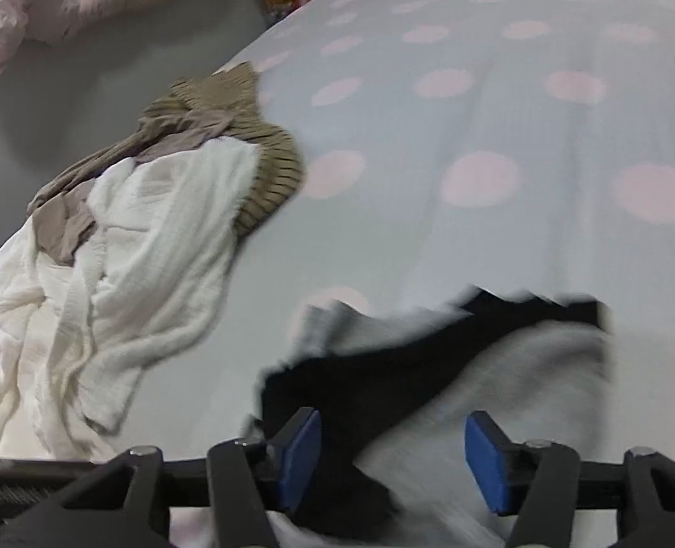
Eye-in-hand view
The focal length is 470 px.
Along the viewing direction, how far away is the spot at (631, 136)? Use centimetres.
33.5

How far does the camera sit from the spot at (448, 322)? Use centimetres.
25.9

What is the Euclidean distance between the spot at (354, 65) and the spot at (29, 325)? Use centimetres.
49.9

Which of these two is further from the camera: the spot at (18, 446), the spot at (63, 162)?
spot at (63, 162)

Determine the distance from the spot at (448, 322) to the spot at (224, 433). Use centimetres.
16.1

How far back from the lens is the spot at (29, 325)? Use centimetres.
38.1

